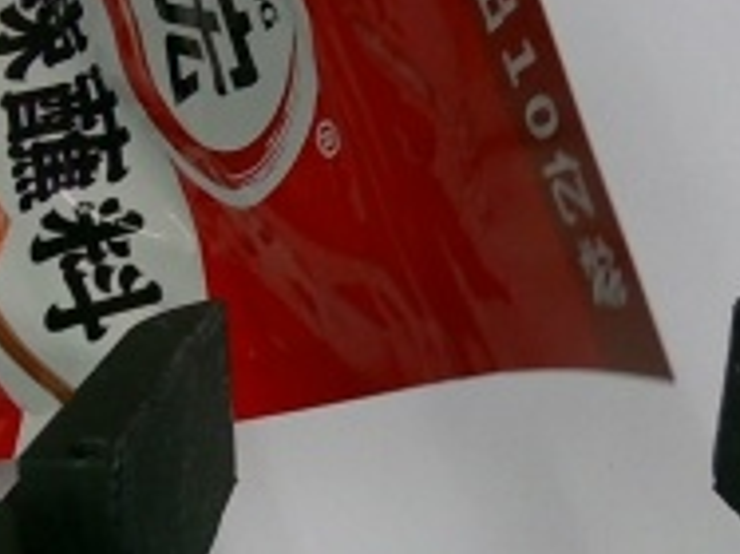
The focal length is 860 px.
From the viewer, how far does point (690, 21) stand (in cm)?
34.0

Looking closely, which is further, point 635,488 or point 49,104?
point 635,488

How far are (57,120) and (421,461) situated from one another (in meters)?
0.138

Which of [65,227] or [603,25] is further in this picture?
[603,25]

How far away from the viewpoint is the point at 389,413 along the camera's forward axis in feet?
0.838

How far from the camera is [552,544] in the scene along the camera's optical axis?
254 millimetres

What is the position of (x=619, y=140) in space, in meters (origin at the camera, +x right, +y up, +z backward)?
(0.091, 0.050, -0.311)

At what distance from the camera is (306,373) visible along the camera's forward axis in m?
0.150

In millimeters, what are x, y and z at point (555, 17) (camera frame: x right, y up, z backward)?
(70, 97, -324)

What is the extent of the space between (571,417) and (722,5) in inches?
7.51

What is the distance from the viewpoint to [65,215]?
18.1 centimetres

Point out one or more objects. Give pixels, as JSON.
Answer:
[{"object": "packet", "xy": [223, 85]}]

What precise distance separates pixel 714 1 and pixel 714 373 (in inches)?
6.22

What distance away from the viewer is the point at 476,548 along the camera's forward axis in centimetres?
24.8

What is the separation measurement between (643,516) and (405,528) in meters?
0.078

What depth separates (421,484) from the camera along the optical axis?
0.250 meters

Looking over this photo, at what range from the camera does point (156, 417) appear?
7.6 centimetres

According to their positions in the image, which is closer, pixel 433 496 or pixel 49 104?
pixel 49 104
